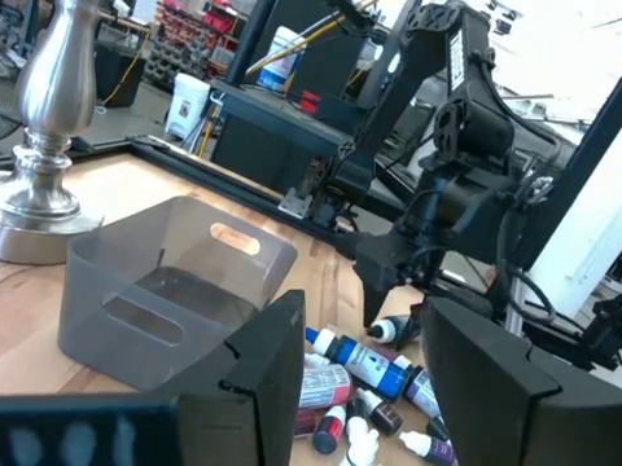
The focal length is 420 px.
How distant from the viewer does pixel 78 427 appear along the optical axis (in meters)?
0.036

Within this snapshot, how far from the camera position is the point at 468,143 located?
0.398 m

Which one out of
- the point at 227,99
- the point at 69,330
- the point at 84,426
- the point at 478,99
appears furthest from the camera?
the point at 227,99

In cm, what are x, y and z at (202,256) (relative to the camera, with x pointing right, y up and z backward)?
(-12.1, -2.7, -47.7)

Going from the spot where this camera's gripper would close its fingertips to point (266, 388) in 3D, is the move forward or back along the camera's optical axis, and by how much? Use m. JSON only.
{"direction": "back", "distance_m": 0.046}

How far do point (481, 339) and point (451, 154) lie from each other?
1.174 ft

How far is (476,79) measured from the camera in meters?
0.425

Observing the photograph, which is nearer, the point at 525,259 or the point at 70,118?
the point at 70,118

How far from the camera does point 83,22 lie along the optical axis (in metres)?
0.352

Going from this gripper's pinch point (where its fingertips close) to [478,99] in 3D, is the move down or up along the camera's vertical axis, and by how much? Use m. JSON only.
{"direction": "up", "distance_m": 0.153}

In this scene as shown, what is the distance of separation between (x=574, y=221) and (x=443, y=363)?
375.9 centimetres

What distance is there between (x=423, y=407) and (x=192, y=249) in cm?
29.1

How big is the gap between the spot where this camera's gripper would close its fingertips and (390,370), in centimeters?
31.1

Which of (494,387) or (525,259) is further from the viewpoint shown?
(525,259)

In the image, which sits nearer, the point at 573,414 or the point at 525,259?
the point at 573,414

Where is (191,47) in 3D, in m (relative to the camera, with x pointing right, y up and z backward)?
(-1.099, 1.713, -3.912)

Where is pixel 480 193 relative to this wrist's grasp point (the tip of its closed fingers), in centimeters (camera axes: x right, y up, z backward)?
(14.8, 5.8, -28.8)

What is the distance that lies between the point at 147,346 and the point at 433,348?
0.243 meters

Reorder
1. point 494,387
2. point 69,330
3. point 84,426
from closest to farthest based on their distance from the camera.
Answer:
point 84,426, point 494,387, point 69,330

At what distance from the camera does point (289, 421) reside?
3.24 inches

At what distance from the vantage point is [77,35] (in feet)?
1.159

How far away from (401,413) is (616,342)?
0.656 metres

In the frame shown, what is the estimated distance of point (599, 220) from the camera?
316.1 centimetres

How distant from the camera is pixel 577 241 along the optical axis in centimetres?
323.6

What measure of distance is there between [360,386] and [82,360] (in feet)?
0.767

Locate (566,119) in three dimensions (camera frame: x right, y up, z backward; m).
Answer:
(2.241, 0.993, -3.557)

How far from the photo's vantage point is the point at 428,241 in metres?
0.418
